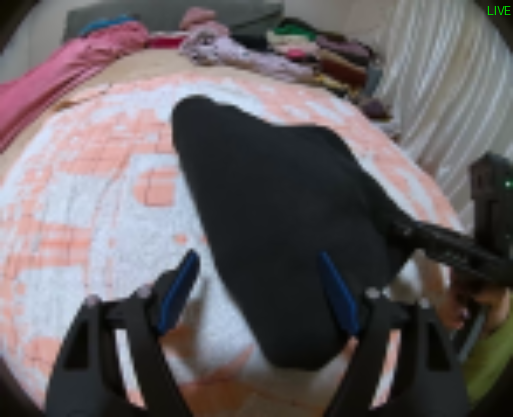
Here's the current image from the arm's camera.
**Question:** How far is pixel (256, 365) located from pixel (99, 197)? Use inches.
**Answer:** About 7.9 in

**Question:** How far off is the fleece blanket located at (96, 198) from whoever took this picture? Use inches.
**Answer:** About 5.8 in

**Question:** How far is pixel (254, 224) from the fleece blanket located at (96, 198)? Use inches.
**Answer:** About 6.3 in

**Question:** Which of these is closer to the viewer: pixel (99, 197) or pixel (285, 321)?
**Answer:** Pixel (285, 321)

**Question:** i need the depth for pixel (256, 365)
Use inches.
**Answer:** About 3.9 in

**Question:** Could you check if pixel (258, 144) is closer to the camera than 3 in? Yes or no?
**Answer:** No

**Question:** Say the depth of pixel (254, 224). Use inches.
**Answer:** About 5.1 in

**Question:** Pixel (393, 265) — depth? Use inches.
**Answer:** About 6.0 in

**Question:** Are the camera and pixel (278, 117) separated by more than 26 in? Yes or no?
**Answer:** No

